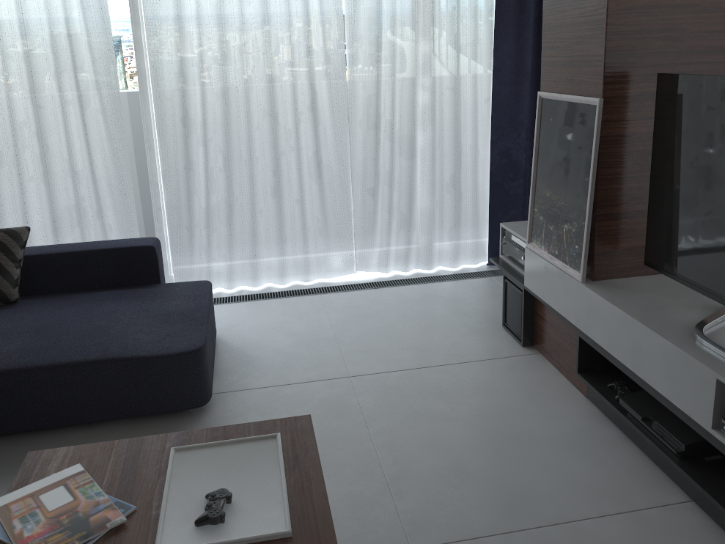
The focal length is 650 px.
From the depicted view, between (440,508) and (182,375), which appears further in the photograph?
(182,375)

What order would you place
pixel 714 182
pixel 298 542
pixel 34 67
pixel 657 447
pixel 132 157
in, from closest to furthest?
pixel 298 542
pixel 714 182
pixel 657 447
pixel 34 67
pixel 132 157

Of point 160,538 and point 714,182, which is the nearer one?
point 160,538

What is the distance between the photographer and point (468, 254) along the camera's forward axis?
4262 millimetres

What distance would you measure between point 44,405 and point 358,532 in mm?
1332

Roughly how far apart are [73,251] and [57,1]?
141cm

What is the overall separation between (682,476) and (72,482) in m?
1.81

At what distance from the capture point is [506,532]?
200 cm

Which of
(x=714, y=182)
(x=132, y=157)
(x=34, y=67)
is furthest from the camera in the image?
(x=132, y=157)

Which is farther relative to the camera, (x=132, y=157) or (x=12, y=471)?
(x=132, y=157)

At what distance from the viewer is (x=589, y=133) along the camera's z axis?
2.39 meters

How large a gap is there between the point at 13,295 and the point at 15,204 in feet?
3.08

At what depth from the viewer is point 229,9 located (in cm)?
352

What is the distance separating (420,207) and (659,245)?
193 cm

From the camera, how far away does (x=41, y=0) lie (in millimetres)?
3383

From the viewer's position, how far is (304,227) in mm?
3965

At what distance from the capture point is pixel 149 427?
2611 millimetres

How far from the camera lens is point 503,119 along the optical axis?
3988mm

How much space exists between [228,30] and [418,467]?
2.54 metres

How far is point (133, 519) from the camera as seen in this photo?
160 centimetres

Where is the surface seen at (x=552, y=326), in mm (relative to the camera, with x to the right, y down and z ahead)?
(846, 241, 2926)

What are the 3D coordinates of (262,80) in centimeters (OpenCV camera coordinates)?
(-58, -111, 367)

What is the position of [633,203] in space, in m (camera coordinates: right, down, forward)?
(1.03, -0.26, 2.45)
